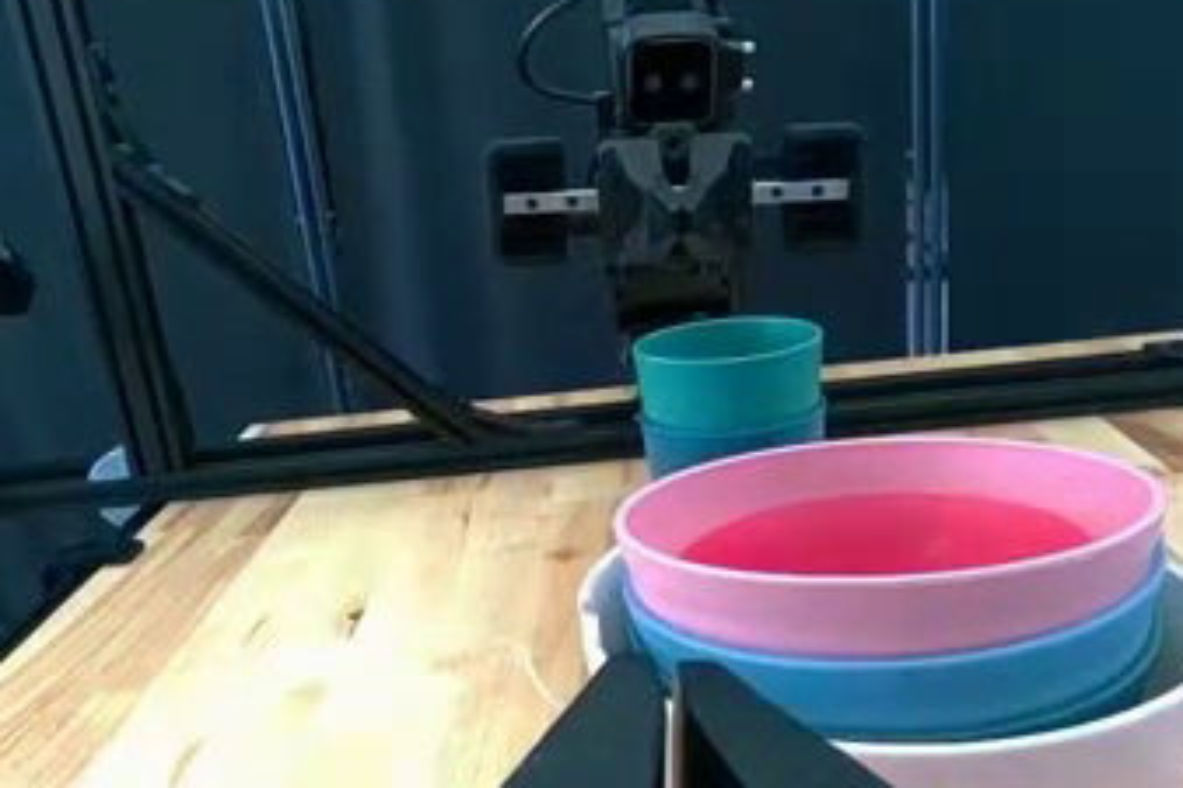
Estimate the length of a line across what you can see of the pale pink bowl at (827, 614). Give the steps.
Real span ≈ 13.0 cm
Edges: (629, 560), (1160, 531)
Span in the image = √((1160 - 629)² + (560 - 531)²) = 532 px
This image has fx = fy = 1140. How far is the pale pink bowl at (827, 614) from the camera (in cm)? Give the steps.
Distance = focal length × real span / span in the image = 1140 × 13.0 / 532 = 27.9 cm
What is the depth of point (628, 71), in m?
0.54
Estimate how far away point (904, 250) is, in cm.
115.1
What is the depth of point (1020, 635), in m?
0.26
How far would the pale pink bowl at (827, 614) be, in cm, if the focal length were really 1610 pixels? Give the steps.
Distance = focal length × real span / span in the image = 1610 × 13.0 / 532 = 39.3 cm
